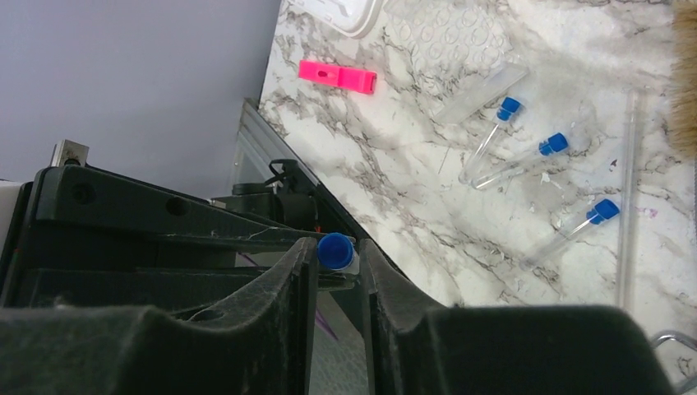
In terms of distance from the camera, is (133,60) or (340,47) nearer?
(340,47)

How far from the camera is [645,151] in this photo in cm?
23.0

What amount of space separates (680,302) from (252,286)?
0.272 m

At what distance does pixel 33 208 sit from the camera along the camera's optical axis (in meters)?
0.126

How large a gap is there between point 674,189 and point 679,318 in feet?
0.269

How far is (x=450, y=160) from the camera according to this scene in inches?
13.61

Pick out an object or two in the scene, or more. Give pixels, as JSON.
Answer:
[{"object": "clear blue-capped tube", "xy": [335, 251]}]

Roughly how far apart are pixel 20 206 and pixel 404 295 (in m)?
0.145

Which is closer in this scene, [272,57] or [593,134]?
[593,134]

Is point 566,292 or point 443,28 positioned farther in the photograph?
point 443,28

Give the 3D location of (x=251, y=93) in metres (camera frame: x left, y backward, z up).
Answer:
(0.188, -0.678, 0.202)

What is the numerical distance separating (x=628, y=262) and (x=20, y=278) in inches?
12.94

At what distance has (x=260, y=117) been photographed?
646mm

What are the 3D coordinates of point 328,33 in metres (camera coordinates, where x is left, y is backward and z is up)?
(0.029, -0.471, 0.220)

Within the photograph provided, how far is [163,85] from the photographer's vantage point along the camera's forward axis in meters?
0.581

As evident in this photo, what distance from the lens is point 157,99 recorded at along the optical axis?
23.20 inches

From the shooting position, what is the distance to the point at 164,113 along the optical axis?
0.609 meters

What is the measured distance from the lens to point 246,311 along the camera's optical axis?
0.073 metres
